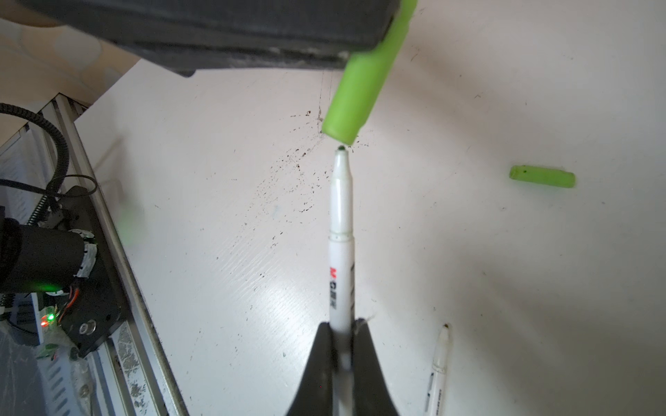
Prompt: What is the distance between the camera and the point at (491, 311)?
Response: 0.179 m

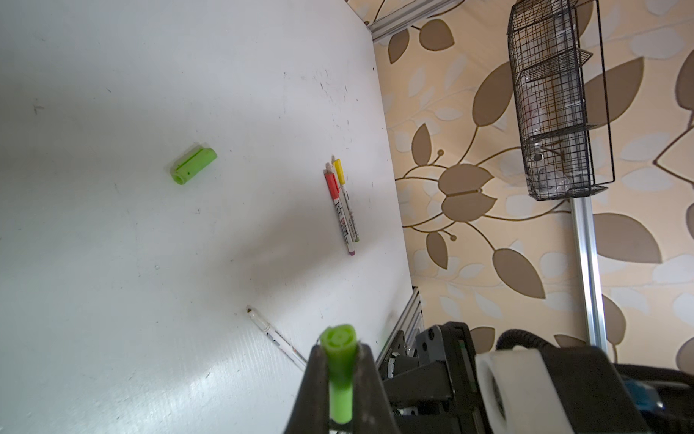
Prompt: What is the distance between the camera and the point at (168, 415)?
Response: 0.182 m

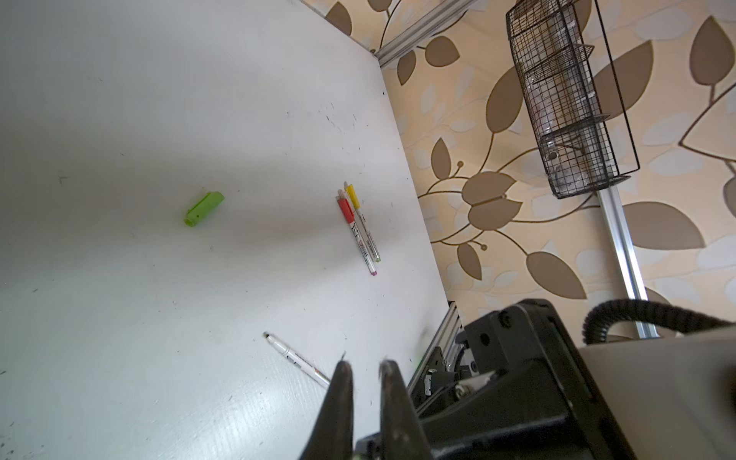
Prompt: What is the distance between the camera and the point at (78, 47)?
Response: 0.202 m

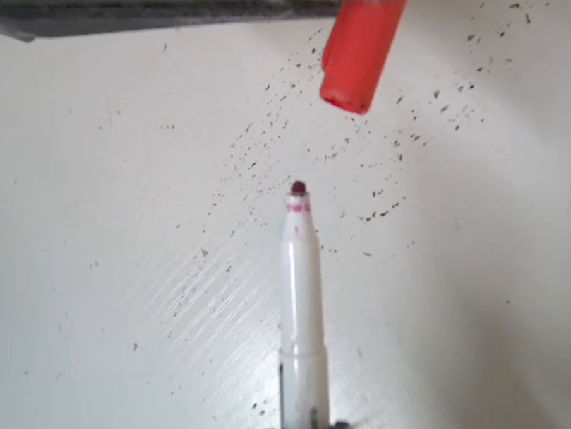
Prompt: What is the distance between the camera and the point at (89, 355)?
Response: 0.191 m

